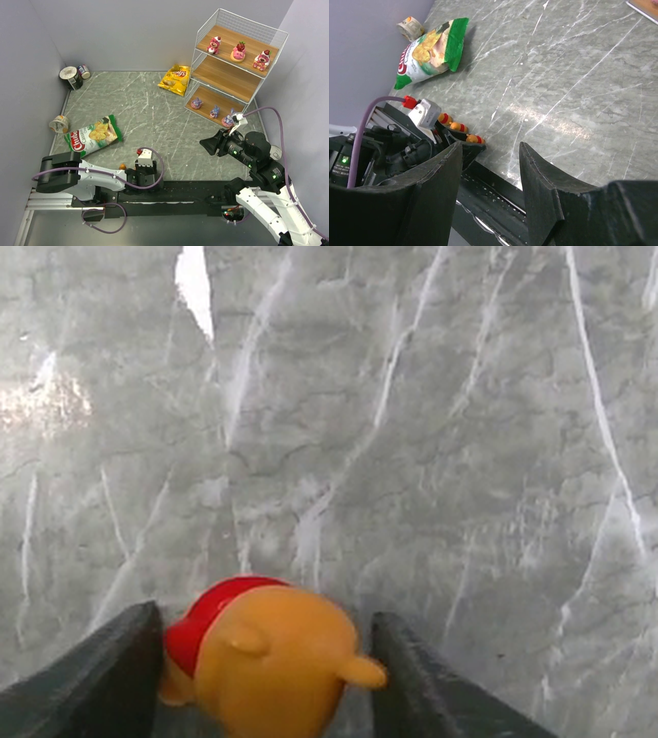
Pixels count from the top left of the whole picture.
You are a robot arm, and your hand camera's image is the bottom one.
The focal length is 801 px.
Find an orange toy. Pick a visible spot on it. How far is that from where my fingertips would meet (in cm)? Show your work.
Where the fingertips would meet: pixel (263, 629), depth ≈ 14.9 cm
Orange toy: pixel (268, 661), depth ≈ 11.5 cm
Ahead = object depth − fingertip depth = 11.5 − 14.9 = -3.4 cm
Right of the fingertips ≈ 0.2 cm
Down from the fingertips ≈ 0.1 cm
Distance = √(ahead² + right² + down²) = √((-3.4)² + 0.2² + 0.1²) = 3.4 cm
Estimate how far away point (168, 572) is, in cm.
15.5
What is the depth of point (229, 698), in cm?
11.7
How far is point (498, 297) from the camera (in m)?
0.168
